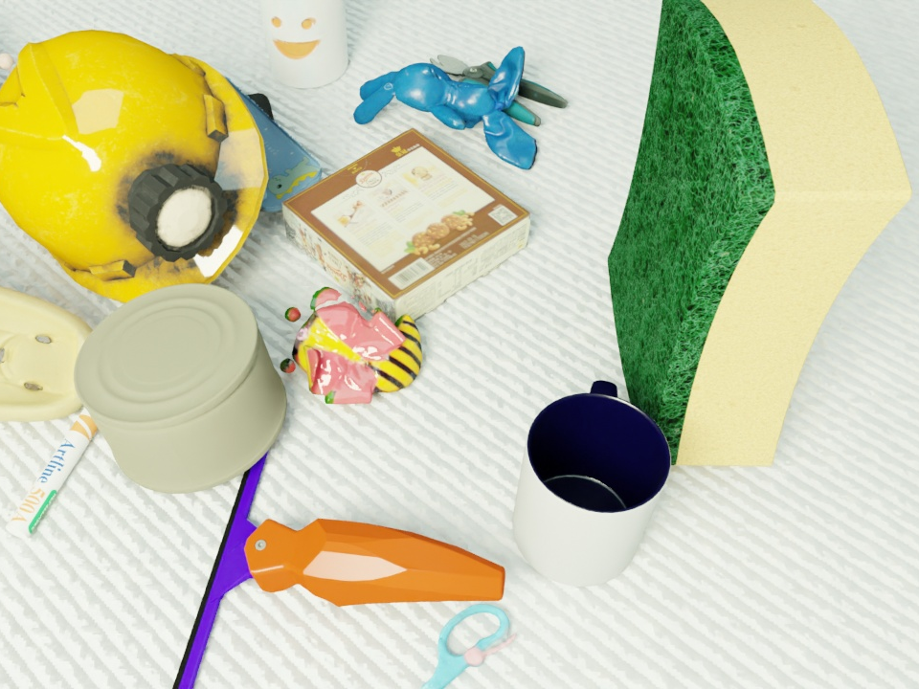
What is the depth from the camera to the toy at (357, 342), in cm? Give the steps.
Edge pixels: (297, 333), (417, 376)
Actual size across the view ≈ 9.2 cm
Size in the image = √((417 - 297)² + (376 - 333)²) = 127 px
Focal length ≈ 880 px
Depth = focal length × actual size / size in the image = 880 × 9.2 / 127 = 63.7 cm
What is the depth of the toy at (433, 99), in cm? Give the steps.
Edge pixels: (360, 89), (533, 161)
Actual size across the view ≈ 17.0 cm
Size in the image = √((533 - 360)² + (161 - 89)²) = 187 px
Depth = focal length × actual size / size in the image = 880 × 17.0 / 187 = 80.0 cm
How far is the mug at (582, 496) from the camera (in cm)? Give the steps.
Edge pixels: (596, 380), (596, 585)
Actual size across the view ≈ 12.4 cm
Size in the image = 585 - 380 = 205 px
Depth = focal length × actual size / size in the image = 880 × 12.4 / 205 = 53.2 cm
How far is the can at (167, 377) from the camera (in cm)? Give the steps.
Edge pixels: (136, 297), (229, 480)
Actual size across the view ≈ 13.9 cm
Size in the image = √((229 - 136)² + (480 - 297)²) = 205 px
Depth = focal length × actual size / size in the image = 880 × 13.9 / 205 = 59.7 cm
